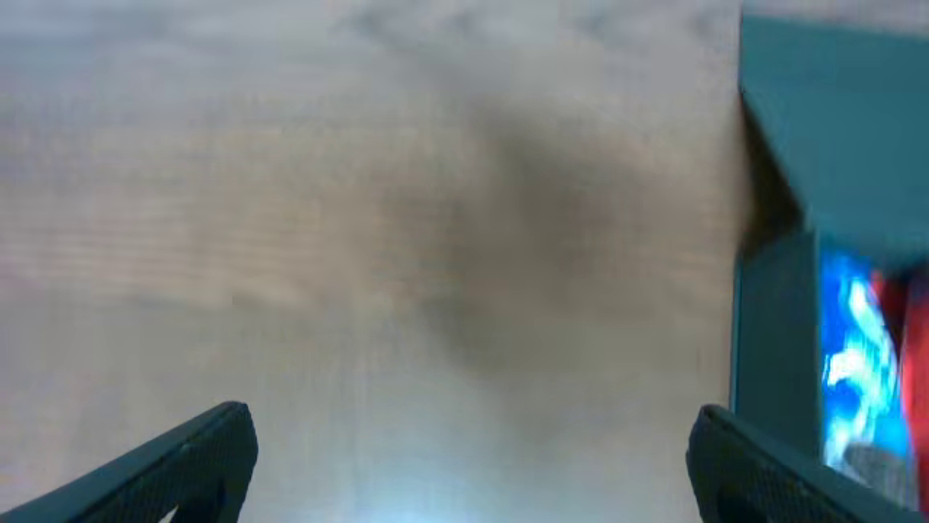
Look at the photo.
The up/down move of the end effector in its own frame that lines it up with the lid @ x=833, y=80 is 4 centimeters up.
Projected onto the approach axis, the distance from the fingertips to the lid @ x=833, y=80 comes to 33 centimeters.
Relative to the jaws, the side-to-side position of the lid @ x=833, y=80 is 30 centimeters to the right.
